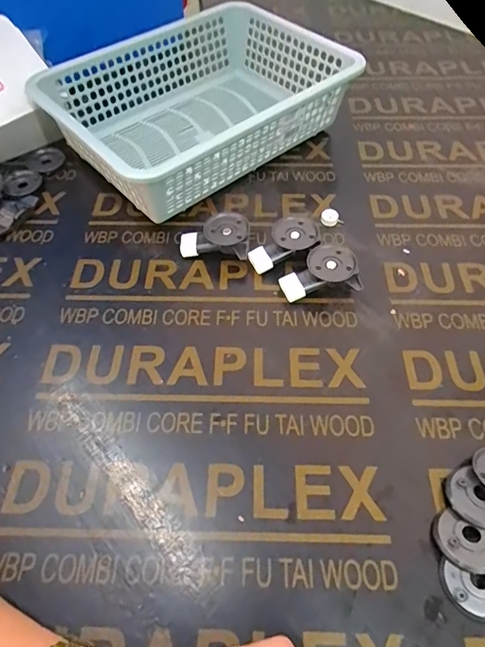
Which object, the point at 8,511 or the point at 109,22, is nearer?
the point at 8,511

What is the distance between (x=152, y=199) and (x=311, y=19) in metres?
0.52

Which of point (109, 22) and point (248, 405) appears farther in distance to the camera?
point (109, 22)

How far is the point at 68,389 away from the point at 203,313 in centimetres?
12.9

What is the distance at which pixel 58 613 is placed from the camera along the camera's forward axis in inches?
10.54

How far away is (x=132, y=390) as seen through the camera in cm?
35.1

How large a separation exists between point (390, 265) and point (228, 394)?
203 millimetres

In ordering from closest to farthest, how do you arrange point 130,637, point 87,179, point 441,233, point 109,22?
point 130,637, point 441,233, point 87,179, point 109,22

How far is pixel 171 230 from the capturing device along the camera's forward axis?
0.45 m

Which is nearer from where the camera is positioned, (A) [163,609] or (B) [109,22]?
(A) [163,609]

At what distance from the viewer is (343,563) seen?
0.927 feet

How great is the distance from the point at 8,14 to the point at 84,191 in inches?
8.04

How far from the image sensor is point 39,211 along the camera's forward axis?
459 mm

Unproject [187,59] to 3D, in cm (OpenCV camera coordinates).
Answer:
(-7.1, -34.1, 56.3)

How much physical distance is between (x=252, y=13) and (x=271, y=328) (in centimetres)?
43.1

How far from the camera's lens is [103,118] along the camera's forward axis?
0.53 m

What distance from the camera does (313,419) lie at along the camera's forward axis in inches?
13.25

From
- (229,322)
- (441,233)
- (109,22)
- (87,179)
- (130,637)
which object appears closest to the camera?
(130,637)

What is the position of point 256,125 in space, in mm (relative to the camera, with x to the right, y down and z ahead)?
(14, -194, 428)

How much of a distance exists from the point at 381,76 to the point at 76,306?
528mm

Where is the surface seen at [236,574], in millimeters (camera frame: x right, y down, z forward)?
(-4, 160, 280)

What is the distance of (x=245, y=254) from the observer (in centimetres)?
41.0

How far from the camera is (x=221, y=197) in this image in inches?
18.68
